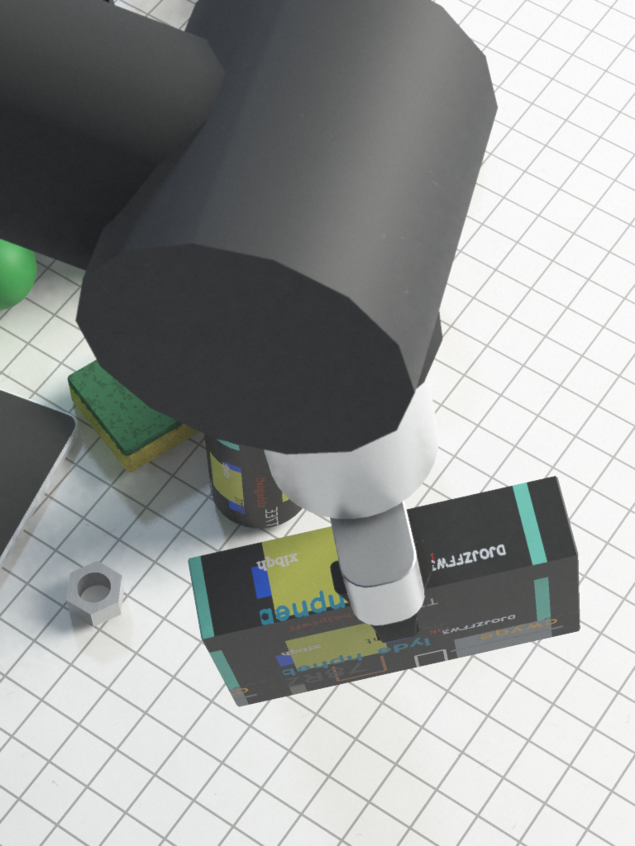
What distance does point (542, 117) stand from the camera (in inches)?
57.12

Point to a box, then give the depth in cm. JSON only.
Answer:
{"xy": [465, 610], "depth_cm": 86.0}

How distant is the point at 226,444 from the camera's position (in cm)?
119.0

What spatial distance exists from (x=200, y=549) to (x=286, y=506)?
0.204ft

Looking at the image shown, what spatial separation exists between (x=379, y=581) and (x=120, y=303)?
17.8cm

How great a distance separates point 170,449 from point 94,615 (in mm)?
132

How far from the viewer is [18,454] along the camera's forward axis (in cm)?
129.4

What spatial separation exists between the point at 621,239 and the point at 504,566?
60.7cm

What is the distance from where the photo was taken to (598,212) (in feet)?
4.607

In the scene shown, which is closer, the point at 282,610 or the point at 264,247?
the point at 264,247

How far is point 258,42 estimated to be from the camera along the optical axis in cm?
62.7

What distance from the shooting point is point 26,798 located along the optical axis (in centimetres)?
117.9

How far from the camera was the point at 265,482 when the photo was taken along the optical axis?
1219 millimetres

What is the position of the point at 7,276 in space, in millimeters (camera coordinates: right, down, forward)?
(-204, -96, 1324)

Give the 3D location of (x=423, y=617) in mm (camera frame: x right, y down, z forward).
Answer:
(45, 83, 858)

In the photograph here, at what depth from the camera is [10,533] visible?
126.4 centimetres

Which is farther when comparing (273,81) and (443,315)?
(443,315)

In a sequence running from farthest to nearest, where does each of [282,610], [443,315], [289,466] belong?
[443,315] → [282,610] → [289,466]
